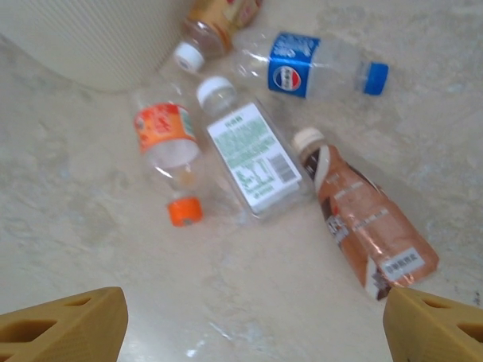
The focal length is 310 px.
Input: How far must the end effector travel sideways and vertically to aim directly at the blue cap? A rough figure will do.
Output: Right: 12 cm, up: 4 cm
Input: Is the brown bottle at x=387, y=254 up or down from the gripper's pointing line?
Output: Down
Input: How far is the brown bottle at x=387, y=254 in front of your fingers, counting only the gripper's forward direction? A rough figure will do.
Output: 11 cm
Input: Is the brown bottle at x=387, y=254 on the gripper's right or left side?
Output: Right
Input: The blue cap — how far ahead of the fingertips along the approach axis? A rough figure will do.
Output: 25 cm
